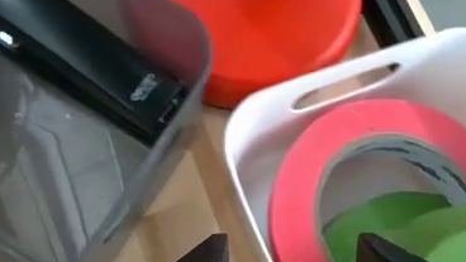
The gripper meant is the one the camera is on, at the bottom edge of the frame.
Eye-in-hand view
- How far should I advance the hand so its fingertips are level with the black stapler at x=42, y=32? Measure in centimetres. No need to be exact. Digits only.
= 11
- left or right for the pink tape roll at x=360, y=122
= right
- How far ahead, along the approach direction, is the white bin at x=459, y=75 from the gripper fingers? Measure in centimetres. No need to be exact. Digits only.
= 12
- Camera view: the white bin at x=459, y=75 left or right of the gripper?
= right
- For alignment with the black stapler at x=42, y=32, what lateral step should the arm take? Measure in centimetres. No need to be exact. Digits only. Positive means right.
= -11
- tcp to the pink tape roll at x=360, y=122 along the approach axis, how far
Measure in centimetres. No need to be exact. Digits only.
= 10
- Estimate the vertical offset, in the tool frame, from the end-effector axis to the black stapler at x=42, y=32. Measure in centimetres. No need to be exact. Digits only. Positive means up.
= 5
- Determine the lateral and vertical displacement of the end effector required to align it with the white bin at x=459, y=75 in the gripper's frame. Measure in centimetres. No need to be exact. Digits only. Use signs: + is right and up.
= 9, 3
